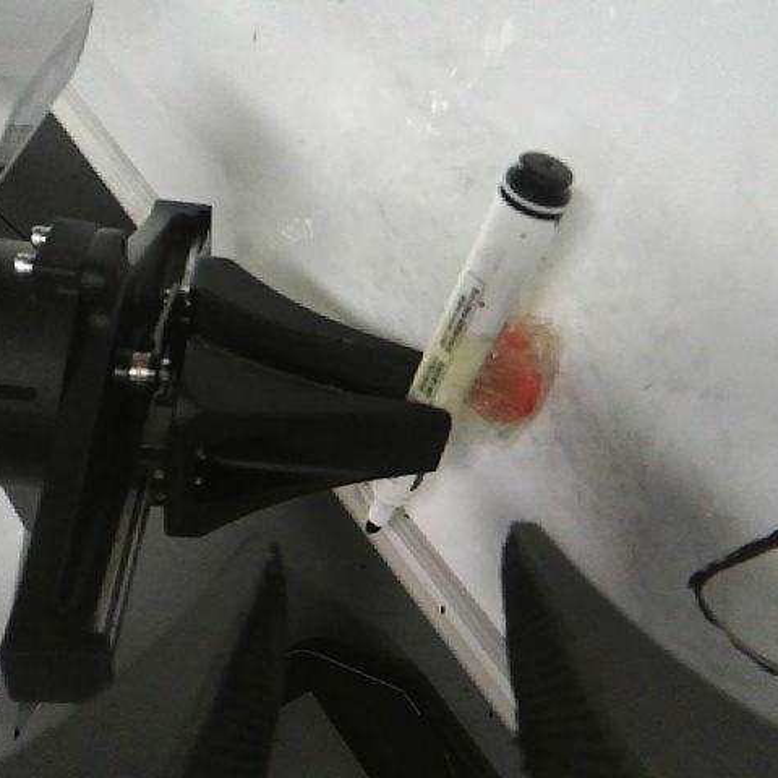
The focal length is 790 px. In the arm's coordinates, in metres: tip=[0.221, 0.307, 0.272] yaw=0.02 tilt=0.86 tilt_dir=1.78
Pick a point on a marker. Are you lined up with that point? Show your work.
Marker: at (532, 198)
Where the gripper would land if lowered straight down: (498, 692)
Gap right in the picture: about 0.030 m
Gap up in the picture: about 0.092 m
Picture right, in the arm's axes = (cos(yaw), sin(yaw)) = (cos(0.02), sin(0.02)) = (1.000, 0.020)
Picture up, in the arm's axes = (-sin(yaw), cos(yaw)) = (-0.020, 1.000)
Move = gap right * picture right + gap up * picture up = 0.030 * (1.000, 0.020) + 0.092 * (-0.020, 1.000) = (0.028, 0.093) m
New position = tip + move = (0.221, 0.307) + (0.028, 0.093) = (0.249, 0.400) m
Distance to move = sqrt(0.028^2 + 0.093^2) = 0.097 m
Lined up (within 0.02 m)? 0.097 >= 0.02, so no
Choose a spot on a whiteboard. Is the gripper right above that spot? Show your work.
Whiteboard: at (715, 282)
Where the gripper would land if lowered straight down: (498, 692)
Gap right in the picture: about 0.067 m
Gap up in the picture: about 0.072 m
Picture right, in the arm's axes = (cos(yaw), sin(yaw)) = (cos(0.02), sin(0.02)) = (1.000, 0.020)
Picture up, in the arm's axes = (-sin(yaw), cos(yaw)) = (-0.020, 1.000)
Move = gap right * picture right + gap up * picture up = 0.067 * (1.000, 0.020) + 0.072 * (-0.020, 1.000) = (0.066, 0.073) m
New position = tip + move = (0.221, 0.307) + (0.066, 0.073) = (0.287, 0.380) m
Distance to move = sqrt(0.066^2 + 0.073^2) = 0.098 m
Lined up (within 0.02 m)? 0.098 >= 0.02, so no
